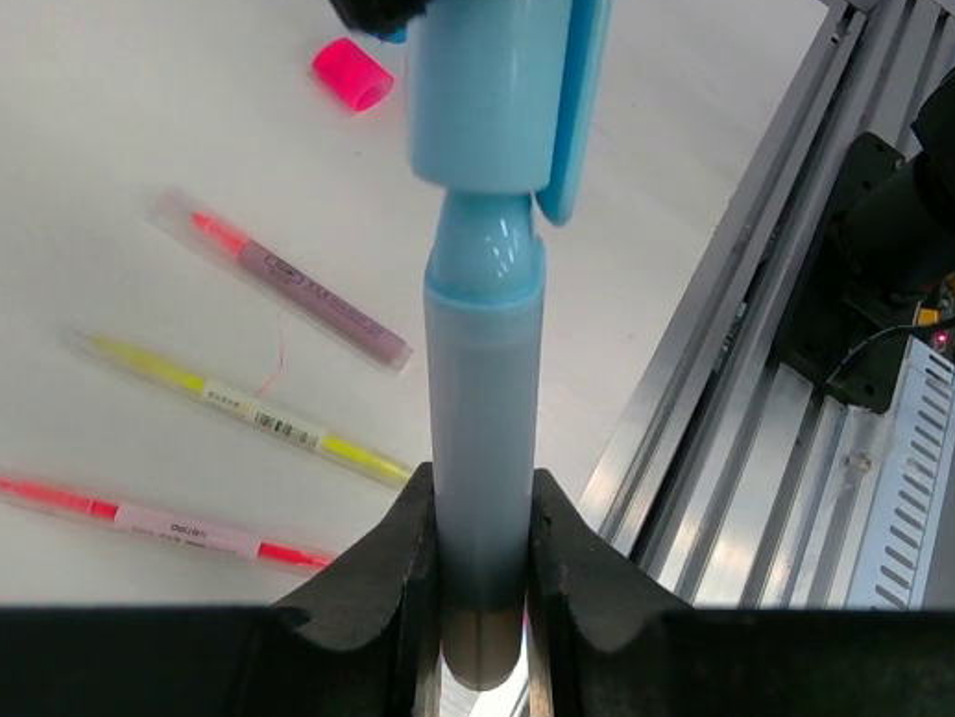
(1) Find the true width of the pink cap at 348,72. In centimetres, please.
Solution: 2.4 cm.
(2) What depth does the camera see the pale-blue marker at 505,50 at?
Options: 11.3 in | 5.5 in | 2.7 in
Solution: 2.7 in
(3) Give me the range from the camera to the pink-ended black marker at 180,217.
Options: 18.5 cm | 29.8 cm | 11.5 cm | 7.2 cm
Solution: 29.8 cm
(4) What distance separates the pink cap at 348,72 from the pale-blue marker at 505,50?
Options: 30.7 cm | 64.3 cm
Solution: 30.7 cm
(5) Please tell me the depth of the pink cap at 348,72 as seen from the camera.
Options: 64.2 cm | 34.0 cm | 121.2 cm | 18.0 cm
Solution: 34.0 cm
